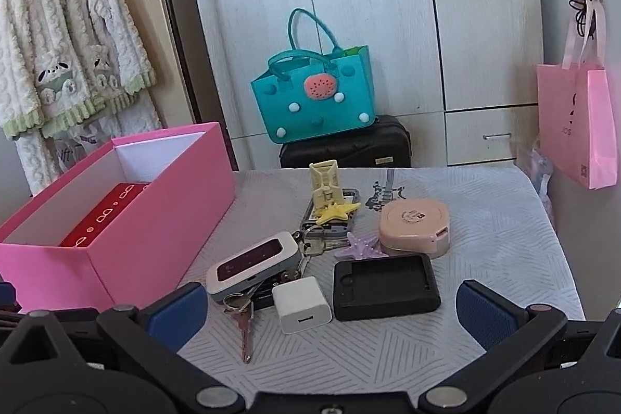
the depth move for the pink paper bag seen at (578,126) to reach the pink round case seen at (415,225), relative to the camera, is closer
The side of the image the white charger cube seen at (302,304) must move toward to reach the pink paper bag seen at (578,126) is the right.
With respect to the open pink box seen at (128,233), the black case seen at (385,289) is positioned to the right in the frame.
Toward the open pink box seen at (128,233), the robe seen at (65,46) needs a camera-frame move of 605 millimetres right, 480 millimetres down and 578 millimetres back.
From the camera's view, relative to the black case seen at (385,289), the white wifi router is on the left.
The side of the image the pink round case seen at (415,225) must move toward to reach the robe is the left.
In terms of distance from the viewer, the robe is, compared with the white wifi router, farther.
